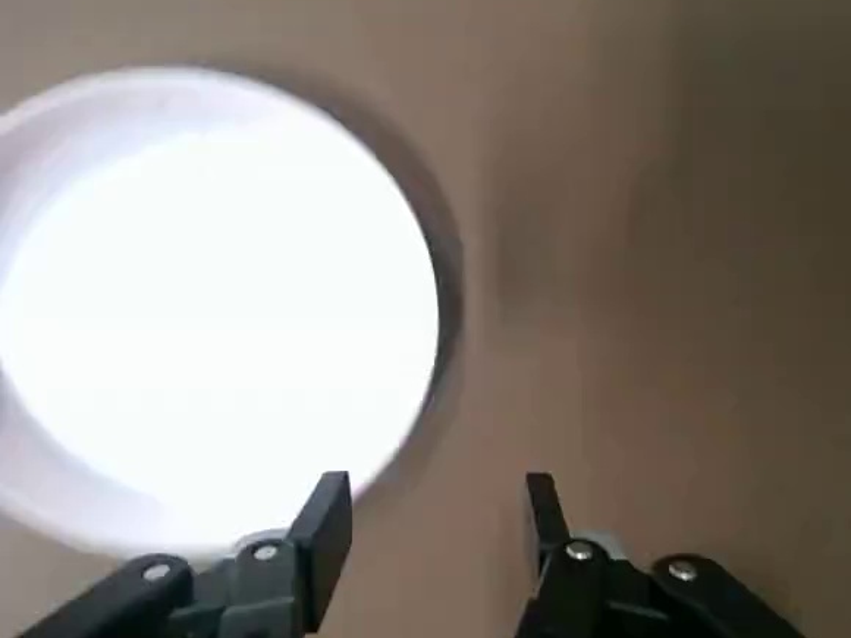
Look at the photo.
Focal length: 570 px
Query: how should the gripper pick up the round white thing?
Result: Pinch it gently by the rim and keep it level as you lift.
Query: What translation, sideways and vertical only, points the jaws at the white plate located at [222, 310]?
Result: left 3.7 inches / up 1.6 inches
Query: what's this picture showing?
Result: A wrist camera view of a black two-finger gripper over a plain brown surface, with a round, overexposed white dish on the left.
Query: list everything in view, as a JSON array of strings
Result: ["round white dish", "brown surface", "black gripper fingers"]
